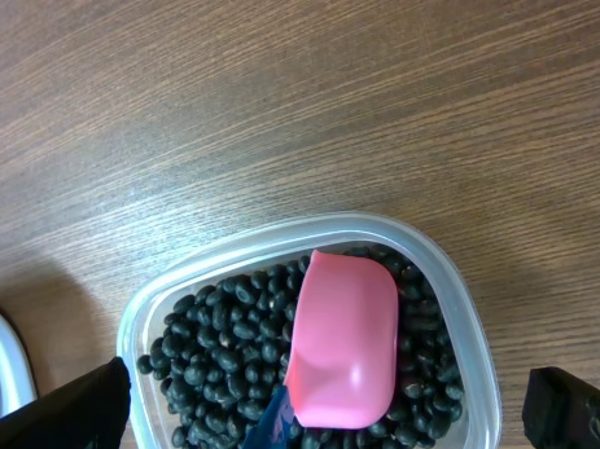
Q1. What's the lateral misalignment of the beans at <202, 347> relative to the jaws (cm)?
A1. Probably 6.2 cm to the left.

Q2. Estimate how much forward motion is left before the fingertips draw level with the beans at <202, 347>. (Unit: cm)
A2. Around 8.5 cm forward.

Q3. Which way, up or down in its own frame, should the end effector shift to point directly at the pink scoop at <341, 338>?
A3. Move the gripper down.

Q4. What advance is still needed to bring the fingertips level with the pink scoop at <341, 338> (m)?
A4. The pink scoop at <341, 338> is 0.055 m ahead.

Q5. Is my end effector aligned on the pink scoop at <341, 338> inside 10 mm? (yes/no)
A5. No

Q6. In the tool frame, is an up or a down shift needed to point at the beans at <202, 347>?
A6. Shift down.

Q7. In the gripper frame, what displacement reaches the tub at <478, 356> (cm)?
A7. Move the gripper 5.0 cm to the right, 2.8 cm down and 4.2 cm forward.

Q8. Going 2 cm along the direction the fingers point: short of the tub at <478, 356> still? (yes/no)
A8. Yes

